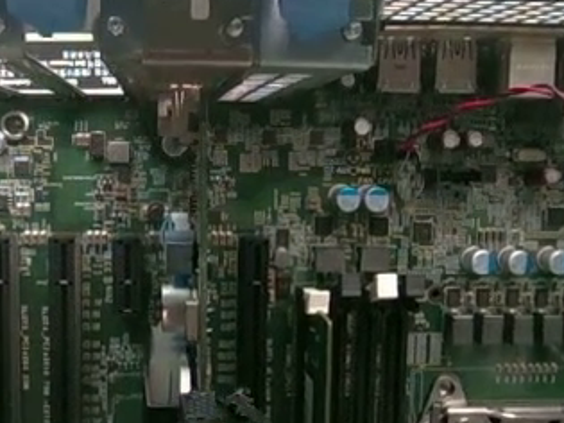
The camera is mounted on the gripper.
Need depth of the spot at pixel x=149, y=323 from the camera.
0.230 m
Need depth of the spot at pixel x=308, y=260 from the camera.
0.238 m
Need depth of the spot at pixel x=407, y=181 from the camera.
0.242 m
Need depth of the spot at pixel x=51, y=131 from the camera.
0.220 m
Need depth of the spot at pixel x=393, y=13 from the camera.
0.178 m
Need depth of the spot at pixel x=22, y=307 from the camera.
0.222 m
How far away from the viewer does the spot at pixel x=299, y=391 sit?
0.237 m
